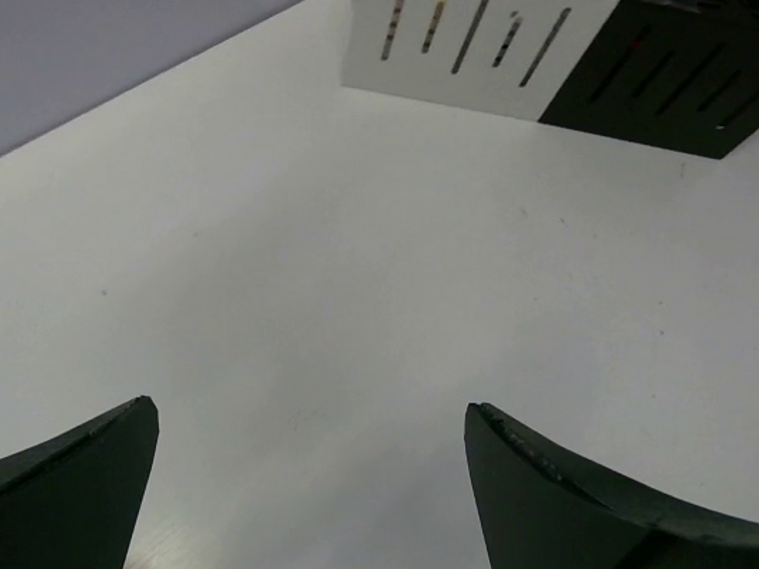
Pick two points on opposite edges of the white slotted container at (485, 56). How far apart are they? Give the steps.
Actual size ≈ 19.1 cm
Edge pixels: (346, 60), (578, 60)
Apparent size = 578 - 346 = 232 px
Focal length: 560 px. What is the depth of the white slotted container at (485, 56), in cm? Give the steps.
Distance = focal length · actual size / apparent size = 560 · 19.1 / 232 = 46.1 cm
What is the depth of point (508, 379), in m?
0.42
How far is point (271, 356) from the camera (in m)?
0.40
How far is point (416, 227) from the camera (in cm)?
45.9
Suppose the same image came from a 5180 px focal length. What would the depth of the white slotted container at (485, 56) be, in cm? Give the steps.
Distance = focal length · actual size / apparent size = 5180 · 19.1 / 232 = 426.5 cm
